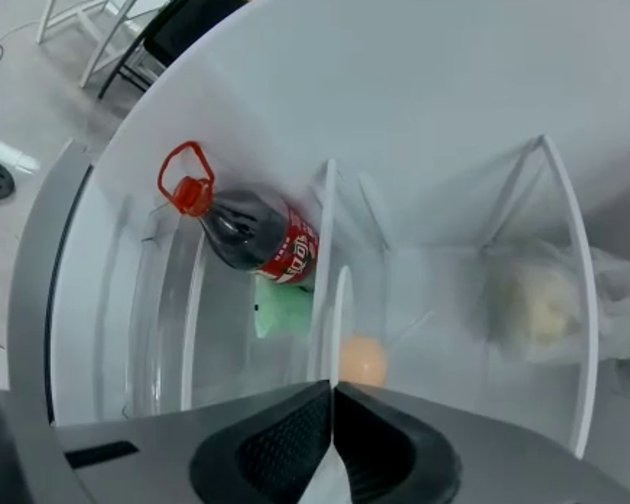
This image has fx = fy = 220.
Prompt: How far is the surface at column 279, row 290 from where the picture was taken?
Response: Roughly 13.3 in

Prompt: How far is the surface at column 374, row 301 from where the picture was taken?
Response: Roughly 16.2 in

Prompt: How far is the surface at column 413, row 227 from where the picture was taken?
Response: Roughly 13.0 in

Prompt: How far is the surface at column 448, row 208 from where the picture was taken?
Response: Roughly 10.3 in

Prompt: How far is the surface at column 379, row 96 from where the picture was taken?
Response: Roughly 5.7 in

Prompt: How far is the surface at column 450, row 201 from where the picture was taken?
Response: Roughly 9.8 in

